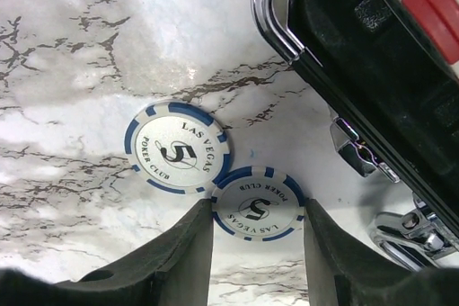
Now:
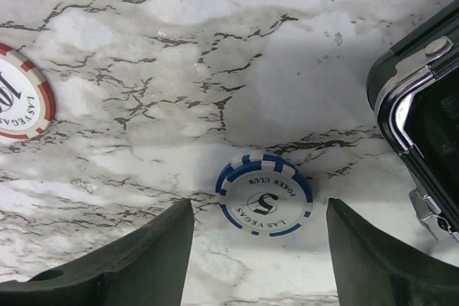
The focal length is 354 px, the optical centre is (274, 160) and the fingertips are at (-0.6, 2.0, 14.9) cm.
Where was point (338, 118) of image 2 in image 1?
[245, 49]
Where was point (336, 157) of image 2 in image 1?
[253, 99]
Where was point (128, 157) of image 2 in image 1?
[21, 121]
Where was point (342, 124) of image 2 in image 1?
[252, 56]
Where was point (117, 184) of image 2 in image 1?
[16, 155]
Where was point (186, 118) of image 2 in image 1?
[73, 65]
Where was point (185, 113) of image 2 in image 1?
[70, 60]
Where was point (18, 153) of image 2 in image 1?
out of view
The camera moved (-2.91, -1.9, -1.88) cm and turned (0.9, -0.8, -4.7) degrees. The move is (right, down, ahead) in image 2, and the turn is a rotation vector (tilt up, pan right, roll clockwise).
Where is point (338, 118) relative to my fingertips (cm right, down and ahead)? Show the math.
Match in image 1: (245, 49)
Lens distortion: small
With the camera's turn undone = (245, 49) rotated by (-0.9, 0.8, 4.7) degrees = (259, 53)
Disparity in x = 259 - 338 = -79 px
Pixels from centre = 259 - 274 = -15 px
Depth = (focal length * move right - pixels from centre * move ahead) / disparity = (354 * (-2.91) - (-15) * (-1.88)) / (-79) = (-1030.14 - 28.2) / (-79) = -1058.34 / (-79) = 13.4 cm
Right of the camera = (x - centre x) * depth / focal length = (338 - 274) * 13.4 / 354 = 2.4 cm
Down from the camera = (y - centre y) * depth / focal length = (118 - 160) * 13.4 / 354 = -1.6 cm
From the fingertips = (right, down, depth) - fingertips = (2.4, -1.6, 13.4) - (-0.6, 2.0, 14.9) = (3.0, -3.6, -1.5) cm
Would the fingertips close on that exact spot? no
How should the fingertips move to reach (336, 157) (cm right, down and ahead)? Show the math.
Match in image 1: (253, 99)
Lens distortion: small
With the camera's turn undone = (253, 99) rotated by (-0.9, 0.8, 4.7) degrees = (263, 103)
Disparity in x = 263 - 336 = -73 px
Pixels from centre = 263 - 274 = -11 px
Depth = (focal length * move right - pixels from centre * move ahead) / disparity = (354 * (-2.91) - (-11) * (-1.88)) / (-73) = (-1030.14 - 20.68) / (-73) = -1050.82 / (-73) = 14.4 cm
Right of the camera = (x - centre x) * depth / focal length = (336 - 274) * 14.4 / 354 = 2.5 cm
Down from the camera = (y - centre y) * depth / focal length = (157 - 160) * 14.4 / 354 = -0.1 cm
From the fingertips = (right, down, depth) - fingertips = (2.5, -0.1, 14.4) - (-0.6, 2.0, 14.9) = (3.1, -2.1, -0.5) cm
Would the fingertips close on that exact spot? maybe
